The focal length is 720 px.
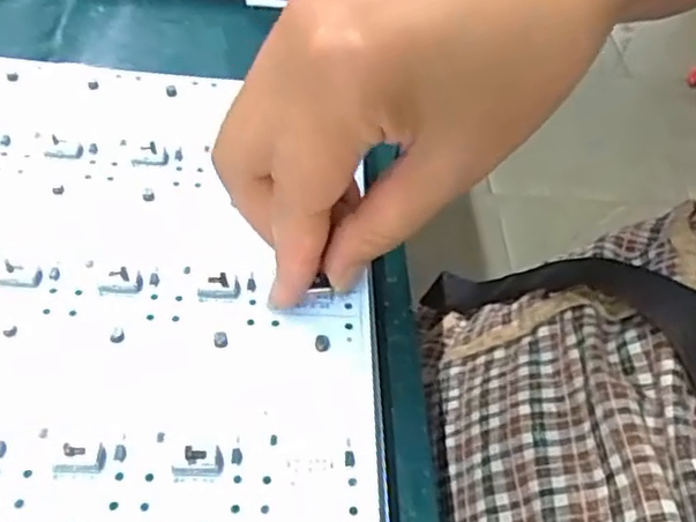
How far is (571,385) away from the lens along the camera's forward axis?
26.2cm

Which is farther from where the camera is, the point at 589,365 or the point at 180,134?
the point at 180,134

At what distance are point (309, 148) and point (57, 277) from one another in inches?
4.08

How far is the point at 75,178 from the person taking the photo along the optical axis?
266 millimetres

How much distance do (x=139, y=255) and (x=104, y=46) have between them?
151mm

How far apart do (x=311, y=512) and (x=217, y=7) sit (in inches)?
11.09

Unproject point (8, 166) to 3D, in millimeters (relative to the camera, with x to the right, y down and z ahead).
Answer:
(-125, -35, 265)

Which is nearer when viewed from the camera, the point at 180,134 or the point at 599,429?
the point at 599,429

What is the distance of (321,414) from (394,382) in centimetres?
4.4

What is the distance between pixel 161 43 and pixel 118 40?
20 mm

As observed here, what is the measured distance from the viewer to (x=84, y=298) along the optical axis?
235mm

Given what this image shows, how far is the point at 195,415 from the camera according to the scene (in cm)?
21.5

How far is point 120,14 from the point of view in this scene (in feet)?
1.208

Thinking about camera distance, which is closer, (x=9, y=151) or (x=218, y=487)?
(x=218, y=487)

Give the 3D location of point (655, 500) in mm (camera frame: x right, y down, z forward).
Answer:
(88, 68, 211)

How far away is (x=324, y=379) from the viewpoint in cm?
22.7

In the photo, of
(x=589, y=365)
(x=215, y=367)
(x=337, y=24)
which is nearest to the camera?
(x=337, y=24)

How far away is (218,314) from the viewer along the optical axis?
23.8cm

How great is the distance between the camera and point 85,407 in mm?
212

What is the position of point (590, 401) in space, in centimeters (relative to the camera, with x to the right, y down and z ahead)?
(8.2, 4.7, 24.8)

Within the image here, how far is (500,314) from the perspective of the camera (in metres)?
0.319

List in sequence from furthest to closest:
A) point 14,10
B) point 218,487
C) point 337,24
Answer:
point 14,10 > point 218,487 > point 337,24

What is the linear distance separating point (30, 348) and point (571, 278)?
202 mm
